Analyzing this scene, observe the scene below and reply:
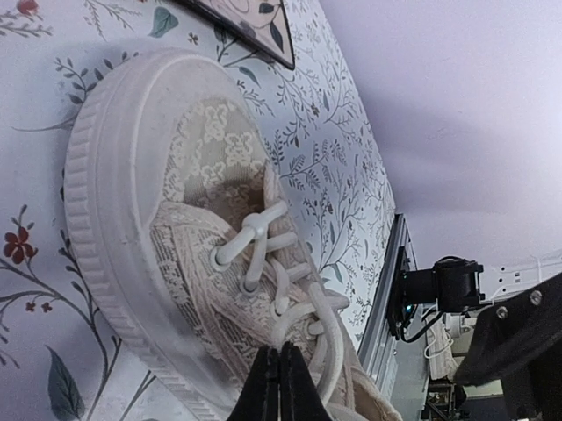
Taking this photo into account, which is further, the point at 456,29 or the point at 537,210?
the point at 537,210

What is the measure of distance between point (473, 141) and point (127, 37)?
627mm

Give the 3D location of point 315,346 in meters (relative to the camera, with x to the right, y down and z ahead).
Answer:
(0.015, 0.055, 0.109)

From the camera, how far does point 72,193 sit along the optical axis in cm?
8.9

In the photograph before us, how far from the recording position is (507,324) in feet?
0.36

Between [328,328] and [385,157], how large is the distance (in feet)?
1.87

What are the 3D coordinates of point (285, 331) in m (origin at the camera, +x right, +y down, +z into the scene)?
(0.003, 0.046, 0.104)

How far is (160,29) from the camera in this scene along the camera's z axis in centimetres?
15.5

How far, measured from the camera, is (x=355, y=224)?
0.36 m

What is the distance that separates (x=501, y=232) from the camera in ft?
1.93

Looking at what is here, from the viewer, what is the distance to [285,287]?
11.0 centimetres

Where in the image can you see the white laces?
(253, 232)

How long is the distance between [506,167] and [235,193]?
644mm

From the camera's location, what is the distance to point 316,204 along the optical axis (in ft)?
0.93

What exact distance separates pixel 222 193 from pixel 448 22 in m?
0.57

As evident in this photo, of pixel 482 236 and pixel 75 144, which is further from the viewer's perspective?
pixel 482 236

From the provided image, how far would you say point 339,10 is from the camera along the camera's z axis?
0.50 m

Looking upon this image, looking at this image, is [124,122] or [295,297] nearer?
[124,122]
